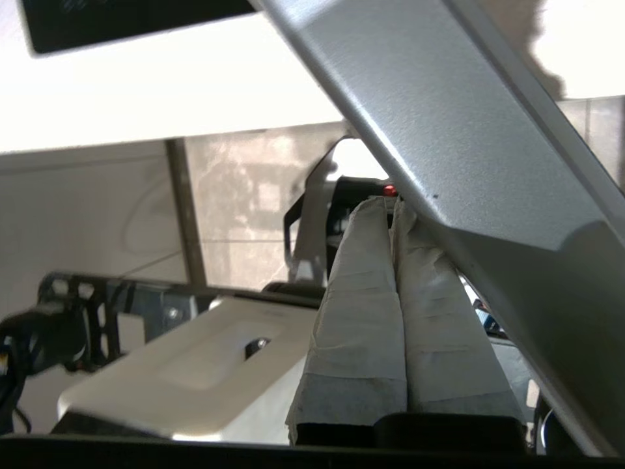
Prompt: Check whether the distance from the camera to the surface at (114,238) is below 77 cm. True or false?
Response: false

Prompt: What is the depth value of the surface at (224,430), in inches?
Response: 11.4 in

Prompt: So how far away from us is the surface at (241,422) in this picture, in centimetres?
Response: 30.6 cm

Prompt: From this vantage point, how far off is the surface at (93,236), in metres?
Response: 1.149 m

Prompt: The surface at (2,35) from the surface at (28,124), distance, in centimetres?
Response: 9.4 cm

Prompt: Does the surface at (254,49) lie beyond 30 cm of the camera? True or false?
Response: true

